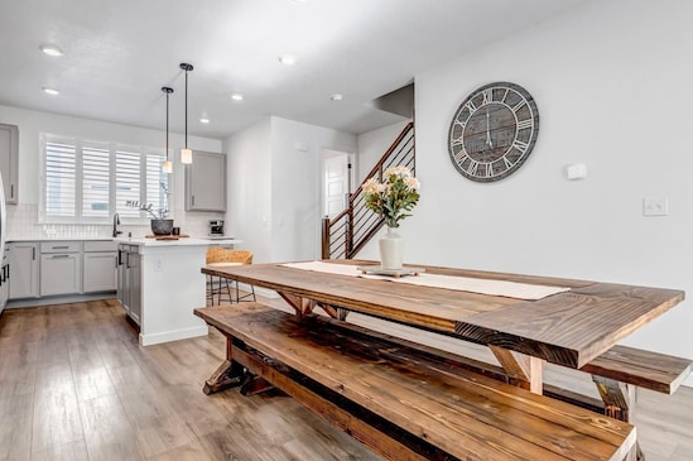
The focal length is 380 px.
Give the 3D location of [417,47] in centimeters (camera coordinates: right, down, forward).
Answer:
(65, -166, 339)

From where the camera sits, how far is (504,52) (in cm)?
322

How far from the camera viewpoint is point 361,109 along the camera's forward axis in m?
5.22

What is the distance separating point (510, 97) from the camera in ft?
10.3

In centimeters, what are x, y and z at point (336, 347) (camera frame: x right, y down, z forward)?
(-4, 55, 178)

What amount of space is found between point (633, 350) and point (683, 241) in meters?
1.20

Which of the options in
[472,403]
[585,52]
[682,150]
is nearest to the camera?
[472,403]

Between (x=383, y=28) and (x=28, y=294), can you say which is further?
(x=28, y=294)

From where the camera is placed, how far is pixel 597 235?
2689mm

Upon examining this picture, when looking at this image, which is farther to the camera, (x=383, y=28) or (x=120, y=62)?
(x=120, y=62)

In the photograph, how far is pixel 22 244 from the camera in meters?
4.80

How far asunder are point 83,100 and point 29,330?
2.80 metres

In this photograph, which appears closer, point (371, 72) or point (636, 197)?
point (636, 197)

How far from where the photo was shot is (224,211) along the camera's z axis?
6713mm

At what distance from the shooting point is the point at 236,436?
1.90m

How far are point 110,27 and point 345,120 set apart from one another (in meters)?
3.27

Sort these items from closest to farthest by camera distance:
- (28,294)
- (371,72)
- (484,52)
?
(484,52)
(371,72)
(28,294)

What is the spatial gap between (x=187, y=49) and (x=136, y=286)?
2247 mm

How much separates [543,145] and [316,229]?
148 inches

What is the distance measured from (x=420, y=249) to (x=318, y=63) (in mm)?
2153

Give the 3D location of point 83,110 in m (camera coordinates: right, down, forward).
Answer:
(-3.55, -1.63, 5.25)

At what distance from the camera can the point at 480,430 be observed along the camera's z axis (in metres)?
1.03

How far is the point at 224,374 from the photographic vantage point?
2419 millimetres
